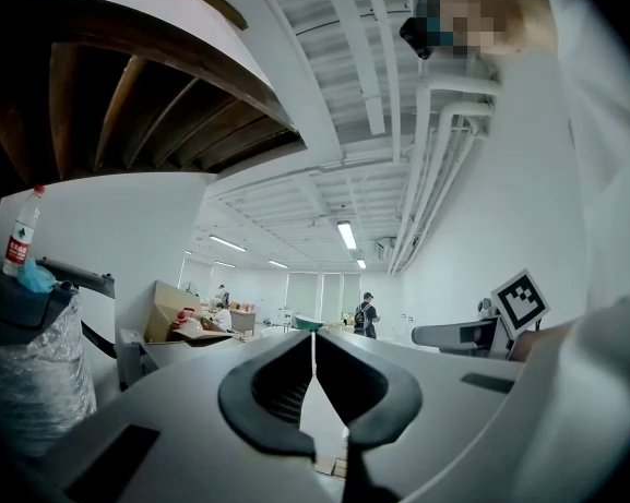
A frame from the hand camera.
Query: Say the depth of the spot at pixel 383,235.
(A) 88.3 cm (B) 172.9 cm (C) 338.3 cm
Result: C
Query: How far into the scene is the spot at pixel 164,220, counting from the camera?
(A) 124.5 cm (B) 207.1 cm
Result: A
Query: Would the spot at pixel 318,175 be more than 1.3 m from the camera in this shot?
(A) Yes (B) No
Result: A
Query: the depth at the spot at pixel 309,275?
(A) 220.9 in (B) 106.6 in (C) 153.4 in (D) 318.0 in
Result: A
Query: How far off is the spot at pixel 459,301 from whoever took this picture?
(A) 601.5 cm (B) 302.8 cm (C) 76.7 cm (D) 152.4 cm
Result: D
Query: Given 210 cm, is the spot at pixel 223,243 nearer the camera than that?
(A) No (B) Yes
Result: A
